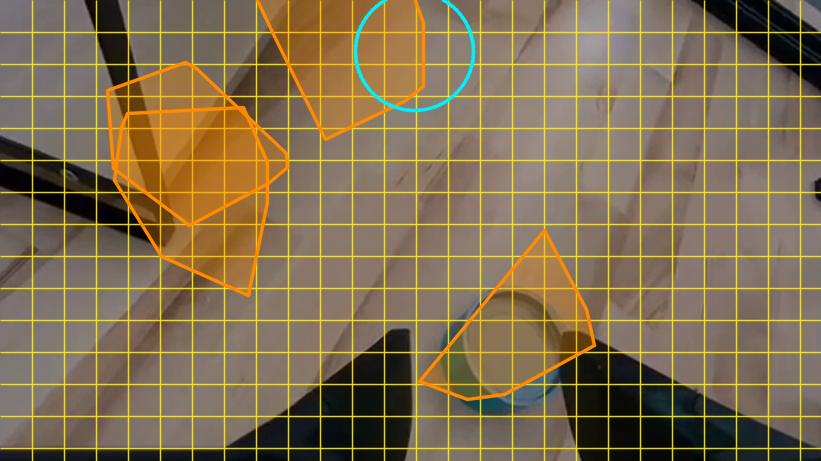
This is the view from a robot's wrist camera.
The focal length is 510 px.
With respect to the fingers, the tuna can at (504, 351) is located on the right.
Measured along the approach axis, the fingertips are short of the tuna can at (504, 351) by 15 centimetres.
